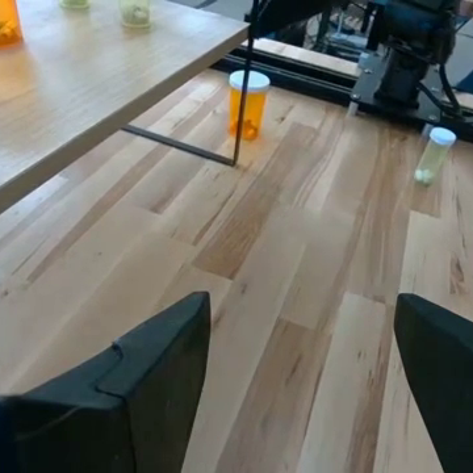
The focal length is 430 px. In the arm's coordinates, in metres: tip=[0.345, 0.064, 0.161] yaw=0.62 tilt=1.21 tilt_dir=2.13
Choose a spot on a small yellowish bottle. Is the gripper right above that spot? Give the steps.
Small yellowish bottle: pixel (443, 138)
Where the gripper would land: below the image
Offset right in the image ≈ 0.194 m
Offset up in the image ≈ 0.354 m
Image right, in the arm's axes = (cos(yaw), sin(yaw)) = (cos(0.62), sin(0.62)) = (0.814, 0.581)
Image up, in the arm's axes = (-sin(yaw), cos(yaw)) = (-0.581, 0.814)
Move = offset right × image right + offset up × image up = 0.194 × (0.814, 0.581) + 0.354 × (-0.581, 0.814) = (-0.048, 0.401) m
Target = tip + move = (0.345, 0.064) + (-0.048, 0.401) = (0.297, 0.465) m
Distance to move = √((-0.048)² + 0.401²) = 0.404 m
Lined up (within 0.02 m)? 0.404 ≥ 0.02, so no
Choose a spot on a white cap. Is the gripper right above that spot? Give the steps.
White cap: pixel (259, 80)
Where the gripper would land: below the image
Offset right in the image ≈ -0.012 m
Offset up in the image ≈ 0.417 m
Image right, in the arm's axes = (cos(yaw), sin(yaw)) = (cos(0.62), sin(0.62)) = (0.814, 0.581)
Image up, in the arm's axes = (-sin(yaw), cos(yaw)) = (-0.581, 0.814)
Move = offset right × image right + offset up × image up = -0.012 × (0.814, 0.581) + 0.417 × (-0.581, 0.814) = (-0.252, 0.332) m
Target = tip + move = (0.345, 0.064) + (-0.252, 0.332) = (0.093, 0.396) m
Distance to move = √((-0.252)² + 0.332²) = 0.417 m
Lined up (within 0.02 m)? 0.417 ≥ 0.02, so no
